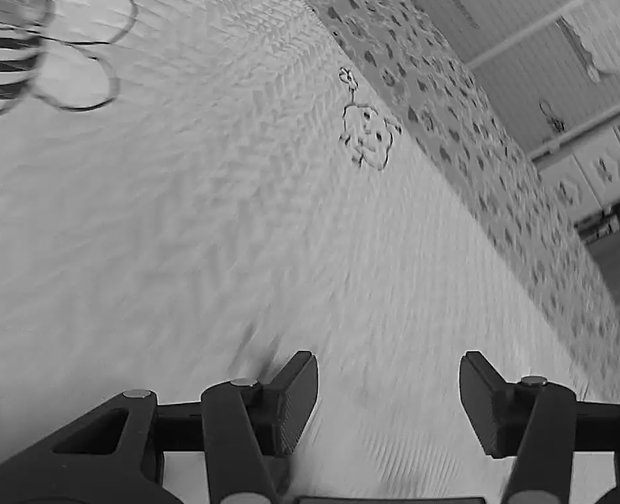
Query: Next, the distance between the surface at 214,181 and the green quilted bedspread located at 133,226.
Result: 73 mm
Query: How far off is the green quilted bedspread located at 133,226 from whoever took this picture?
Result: 234 mm
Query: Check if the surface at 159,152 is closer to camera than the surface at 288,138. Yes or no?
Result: yes
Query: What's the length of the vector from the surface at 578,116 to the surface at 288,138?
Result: 2066 mm
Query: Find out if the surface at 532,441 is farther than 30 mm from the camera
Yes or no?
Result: yes
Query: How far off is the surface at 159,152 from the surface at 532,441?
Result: 246 mm
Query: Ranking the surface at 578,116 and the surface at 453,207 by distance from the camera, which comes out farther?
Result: the surface at 578,116
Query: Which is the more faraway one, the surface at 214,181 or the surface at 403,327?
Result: the surface at 403,327
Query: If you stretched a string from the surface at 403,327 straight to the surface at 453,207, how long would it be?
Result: 263 mm
